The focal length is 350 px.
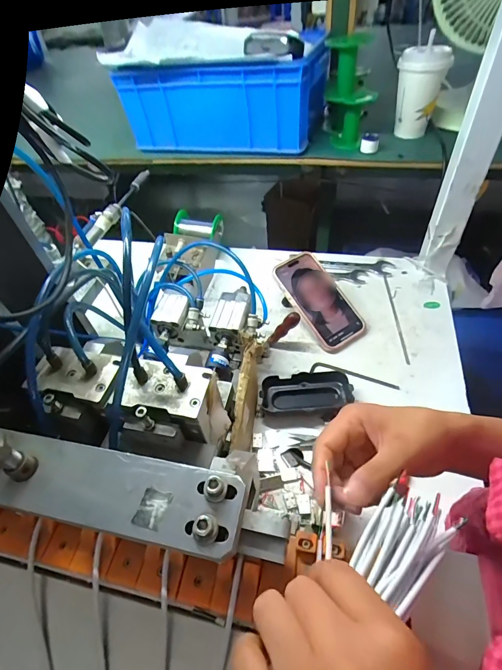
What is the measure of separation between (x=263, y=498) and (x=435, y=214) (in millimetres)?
469

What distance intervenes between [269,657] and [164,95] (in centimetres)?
70.4

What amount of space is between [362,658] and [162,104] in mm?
718

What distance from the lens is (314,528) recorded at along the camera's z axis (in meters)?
0.243

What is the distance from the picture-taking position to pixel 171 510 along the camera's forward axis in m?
0.187

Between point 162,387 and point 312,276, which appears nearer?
point 162,387

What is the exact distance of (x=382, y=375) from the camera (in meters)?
0.470

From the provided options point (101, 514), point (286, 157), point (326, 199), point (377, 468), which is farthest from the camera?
point (326, 199)

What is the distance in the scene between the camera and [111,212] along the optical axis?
544 millimetres

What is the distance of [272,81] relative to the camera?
0.522 meters

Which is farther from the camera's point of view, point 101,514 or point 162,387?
point 162,387

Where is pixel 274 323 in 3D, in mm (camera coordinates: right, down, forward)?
(37, -18, 557)

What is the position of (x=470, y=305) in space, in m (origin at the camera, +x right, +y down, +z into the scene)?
(0.571, -0.077, 0.924)

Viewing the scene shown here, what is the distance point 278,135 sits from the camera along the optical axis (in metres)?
0.593

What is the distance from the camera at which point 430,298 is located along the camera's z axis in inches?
21.96

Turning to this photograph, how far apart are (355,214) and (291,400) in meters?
1.243

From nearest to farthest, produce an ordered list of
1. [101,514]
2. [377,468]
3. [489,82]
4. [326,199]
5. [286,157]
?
[101,514] → [377,468] → [489,82] → [286,157] → [326,199]

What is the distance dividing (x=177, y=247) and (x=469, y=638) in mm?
626

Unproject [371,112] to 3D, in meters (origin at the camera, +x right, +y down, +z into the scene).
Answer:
(0.229, -0.424, 0.676)

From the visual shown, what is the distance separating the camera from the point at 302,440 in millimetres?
422

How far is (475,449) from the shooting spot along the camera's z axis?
0.277 meters

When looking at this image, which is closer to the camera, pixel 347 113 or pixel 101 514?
pixel 101 514

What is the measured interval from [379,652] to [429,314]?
1.554 feet
